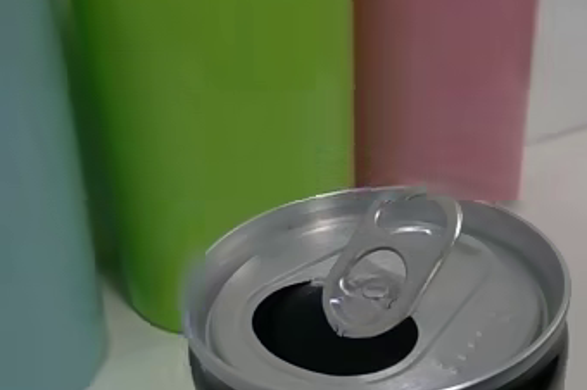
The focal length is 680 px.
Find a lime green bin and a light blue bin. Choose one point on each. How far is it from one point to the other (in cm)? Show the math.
Lime green bin: pixel (204, 87), depth ≈ 33.3 cm
Light blue bin: pixel (44, 316), depth ≈ 31.8 cm
Gap across the image ≈ 13.2 cm
Depth gap = 33.3 - 31.8 = 1.5 cm
Total distance = √(gap across the image² + depth gap²) = √(13.2² + 1.5²) = 13.3 cm
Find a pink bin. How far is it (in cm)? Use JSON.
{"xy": [442, 49], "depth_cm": 42.3}
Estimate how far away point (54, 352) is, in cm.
32.7
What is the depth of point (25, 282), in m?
0.304
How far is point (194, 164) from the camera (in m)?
0.350
